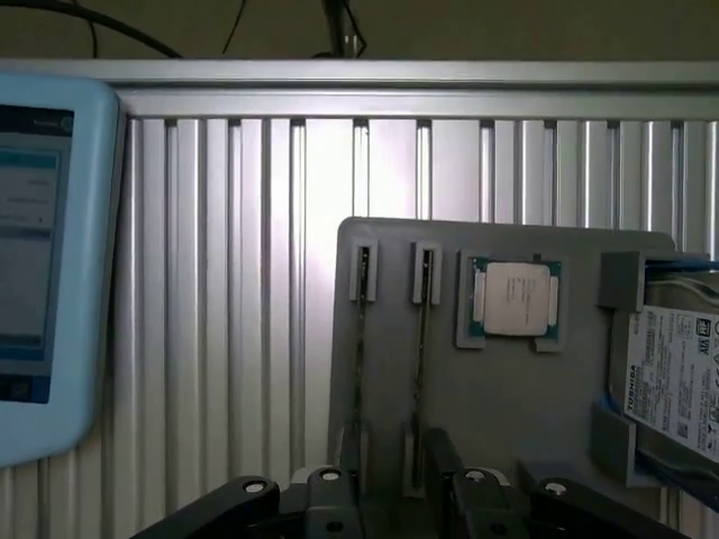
Input: Compute the depth of the ram located at [419, 348] in camera coordinates. Measure in centimeters. Reply in plain English.
Output: Looks like 26.8cm.
Input: Is the like strip located at [362, 336] less than 50cm out from the lens? (yes/no)
Output: yes
Input: Find the distance between the matte gray plastic holder located at [506, 393] and the camera. Measure in centimeters. Reply in plain English.
Output: Close to 27.0cm.
Input: the square metal-lidded processor located at [515, 298] or the labelled hard drive located at [681, 382] nearer to camera
Reply in plain English.
Output: The labelled hard drive is nearer.
Input: depth from camera for the spot at [289, 84]
Measure in centimeters. Reply in plain English.
Output: Close to 27.7cm.
